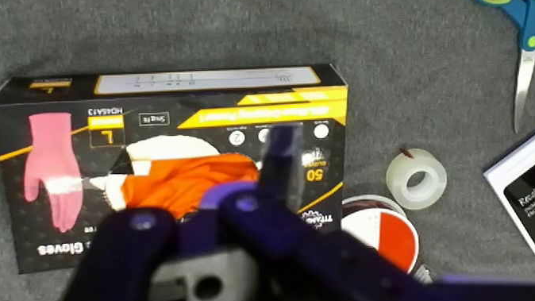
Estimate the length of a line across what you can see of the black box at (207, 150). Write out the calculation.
Actual size ≈ 23.9 cm
Edges: (1, 178), (344, 133)
Size in the image = √((344 − 1)² + (178 − 133)²) = 346 px
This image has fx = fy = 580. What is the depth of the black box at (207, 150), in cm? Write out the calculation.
Depth = focal length × actual size ÷ size in the image = 580 × 23.9 ÷ 346 = 40.1 cm
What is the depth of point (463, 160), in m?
0.57
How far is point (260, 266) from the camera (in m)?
0.10
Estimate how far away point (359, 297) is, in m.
0.08
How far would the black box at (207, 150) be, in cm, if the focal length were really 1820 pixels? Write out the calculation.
Depth = focal length × actual size ÷ size in the image = 1820 × 23.9 ÷ 346 = 125.7 cm
